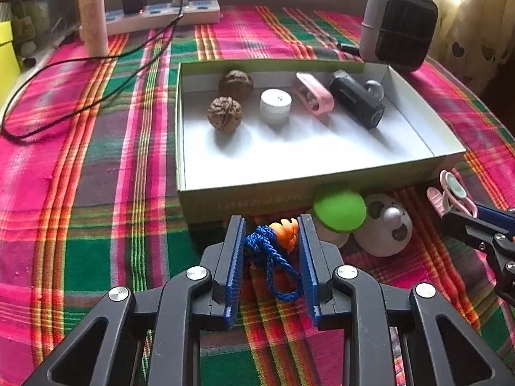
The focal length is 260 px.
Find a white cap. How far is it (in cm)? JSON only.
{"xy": [275, 105], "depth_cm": 21.7}
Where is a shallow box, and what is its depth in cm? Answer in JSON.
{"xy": [417, 140], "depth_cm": 24.6}
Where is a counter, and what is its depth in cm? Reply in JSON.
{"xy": [59, 207], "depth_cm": 14.4}
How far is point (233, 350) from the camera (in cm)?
10.9
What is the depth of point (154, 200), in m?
0.164
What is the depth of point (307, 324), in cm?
12.4
